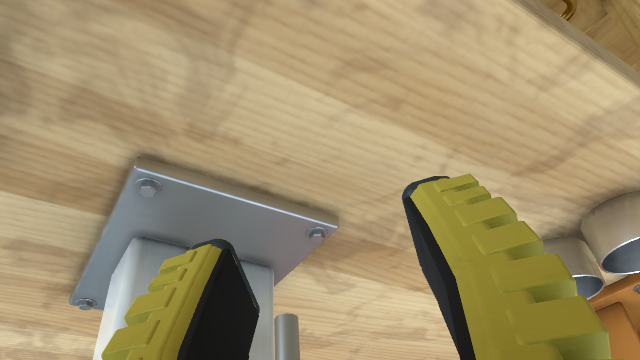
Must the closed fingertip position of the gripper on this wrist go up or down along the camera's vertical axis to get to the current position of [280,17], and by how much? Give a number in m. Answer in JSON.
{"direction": "up", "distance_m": 0.106}

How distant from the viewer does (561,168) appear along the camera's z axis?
35.6 cm

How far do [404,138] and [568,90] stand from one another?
0.342 feet

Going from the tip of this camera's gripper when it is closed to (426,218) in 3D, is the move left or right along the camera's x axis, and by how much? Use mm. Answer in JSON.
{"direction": "right", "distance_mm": 24}

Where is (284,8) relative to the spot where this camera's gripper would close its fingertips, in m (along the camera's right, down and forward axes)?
(-0.020, -0.110, 0.101)

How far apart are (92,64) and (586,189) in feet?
1.19

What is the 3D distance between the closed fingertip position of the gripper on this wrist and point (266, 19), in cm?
15.1

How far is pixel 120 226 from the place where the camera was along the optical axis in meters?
0.35

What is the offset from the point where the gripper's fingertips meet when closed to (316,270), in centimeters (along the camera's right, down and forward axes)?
(-0.5, 6.2, 31.1)

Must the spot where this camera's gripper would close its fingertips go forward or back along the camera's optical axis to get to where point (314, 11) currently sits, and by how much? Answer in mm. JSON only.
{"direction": "forward", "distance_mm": 103}

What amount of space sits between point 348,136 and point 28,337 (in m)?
0.44

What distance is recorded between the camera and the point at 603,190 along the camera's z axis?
0.38 metres

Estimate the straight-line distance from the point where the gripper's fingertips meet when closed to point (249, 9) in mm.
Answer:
152

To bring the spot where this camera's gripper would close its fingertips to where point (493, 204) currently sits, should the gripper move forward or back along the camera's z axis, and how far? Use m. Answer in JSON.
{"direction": "back", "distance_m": 0.030}

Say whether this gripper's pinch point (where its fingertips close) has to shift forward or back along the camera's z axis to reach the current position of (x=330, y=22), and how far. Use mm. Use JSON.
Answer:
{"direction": "forward", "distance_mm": 109}

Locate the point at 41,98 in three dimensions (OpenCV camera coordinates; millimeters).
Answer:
(-159, -46, 271)

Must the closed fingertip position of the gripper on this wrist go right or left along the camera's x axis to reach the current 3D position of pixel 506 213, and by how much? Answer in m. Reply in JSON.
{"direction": "right", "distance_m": 0.038}

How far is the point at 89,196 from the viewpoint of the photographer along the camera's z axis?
341mm

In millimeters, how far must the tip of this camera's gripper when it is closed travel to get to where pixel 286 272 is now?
293

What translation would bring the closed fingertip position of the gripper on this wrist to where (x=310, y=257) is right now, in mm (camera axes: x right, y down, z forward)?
(-11, 47, 292)
